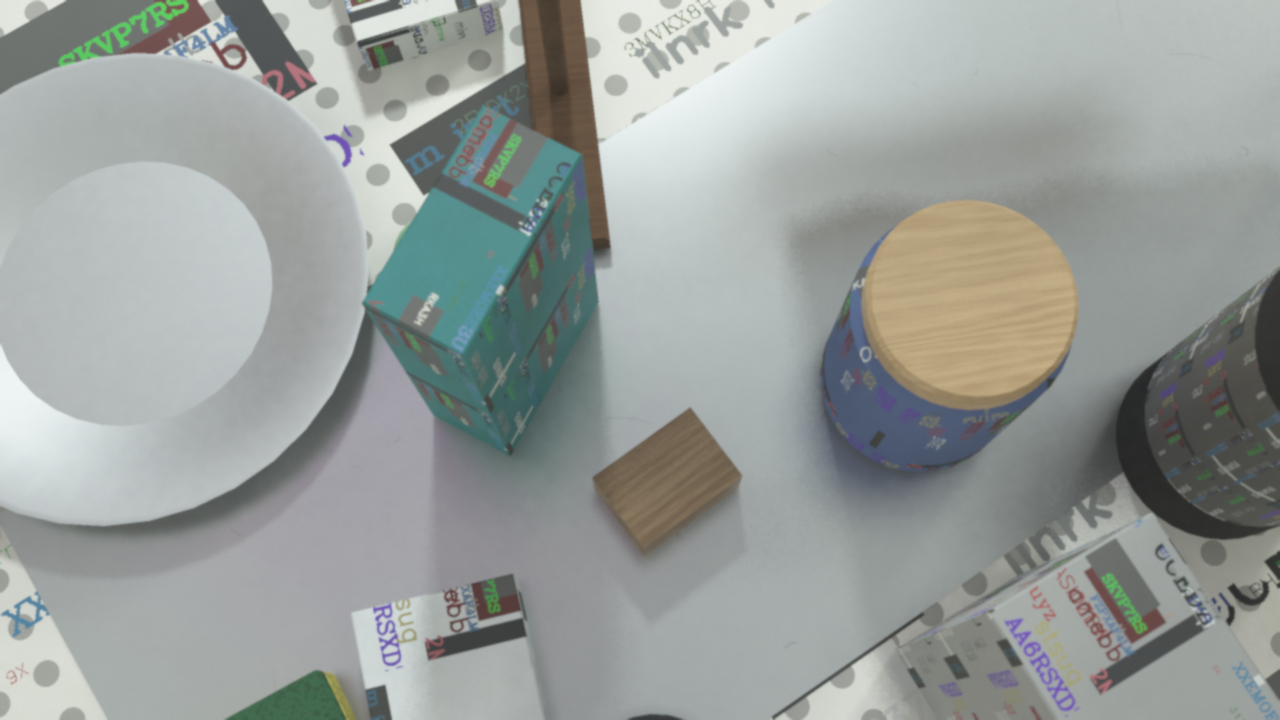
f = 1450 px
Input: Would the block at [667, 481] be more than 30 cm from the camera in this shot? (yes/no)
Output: Yes
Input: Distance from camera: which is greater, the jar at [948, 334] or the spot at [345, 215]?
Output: The spot at [345, 215]
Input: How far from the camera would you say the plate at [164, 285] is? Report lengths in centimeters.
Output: Approx. 67.0 cm
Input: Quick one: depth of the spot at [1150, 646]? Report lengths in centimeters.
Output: Approx. 45.4 cm
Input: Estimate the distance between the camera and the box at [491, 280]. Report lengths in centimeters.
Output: Approx. 49.2 cm
